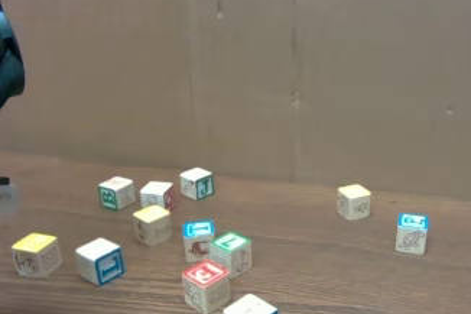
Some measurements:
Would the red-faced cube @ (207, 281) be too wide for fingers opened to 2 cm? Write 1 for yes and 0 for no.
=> 1
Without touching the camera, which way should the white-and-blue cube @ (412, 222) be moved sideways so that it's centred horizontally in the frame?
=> left
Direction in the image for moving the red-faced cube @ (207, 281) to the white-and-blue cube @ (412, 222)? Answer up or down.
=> up
